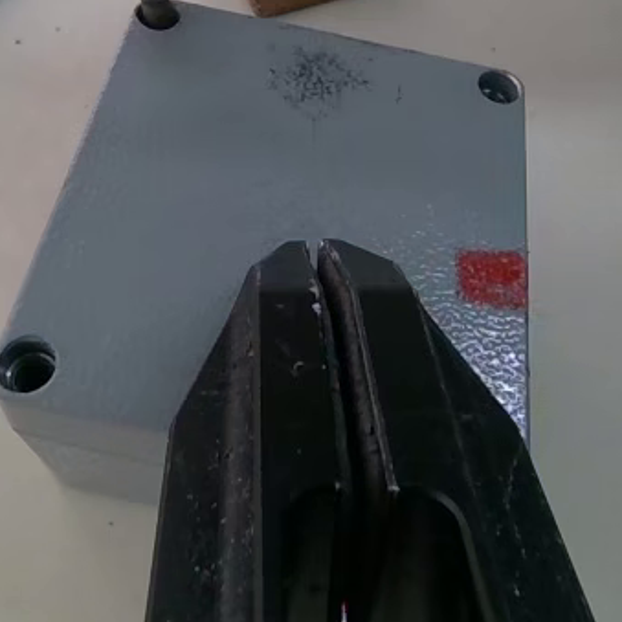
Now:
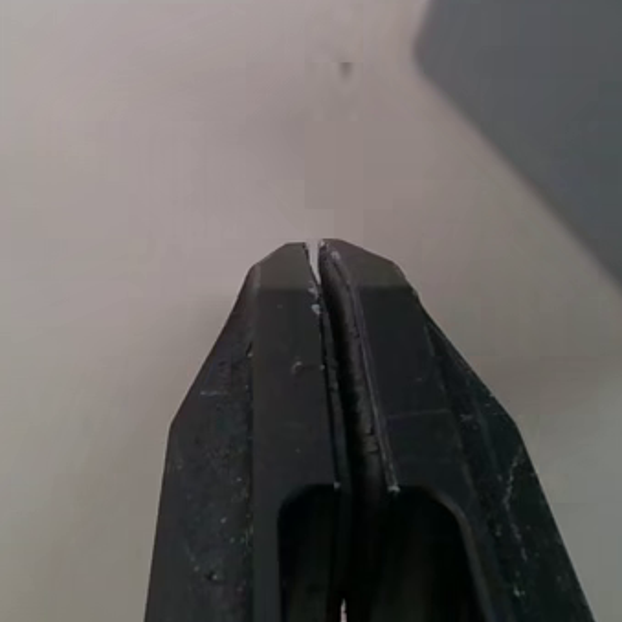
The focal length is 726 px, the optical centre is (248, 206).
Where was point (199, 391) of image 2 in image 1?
on the gripper
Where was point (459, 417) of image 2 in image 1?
on the gripper
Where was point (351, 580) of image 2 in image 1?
on the gripper
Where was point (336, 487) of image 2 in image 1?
on the gripper
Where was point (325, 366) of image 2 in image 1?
on the gripper
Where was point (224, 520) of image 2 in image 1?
on the gripper
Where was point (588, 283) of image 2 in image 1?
hidden
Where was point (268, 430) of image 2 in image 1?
on the gripper
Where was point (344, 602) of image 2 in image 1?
on the gripper
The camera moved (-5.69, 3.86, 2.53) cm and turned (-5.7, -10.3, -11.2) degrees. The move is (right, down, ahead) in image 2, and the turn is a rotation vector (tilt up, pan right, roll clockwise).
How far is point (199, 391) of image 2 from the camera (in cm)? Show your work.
Same point in image 1: it moves with the camera, so can't triangulate
Estimated depth ≈ 6.7 cm
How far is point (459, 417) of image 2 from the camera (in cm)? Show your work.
Same point in image 1: it moves with the camera, so can't triangulate
Estimated depth ≈ 6.4 cm
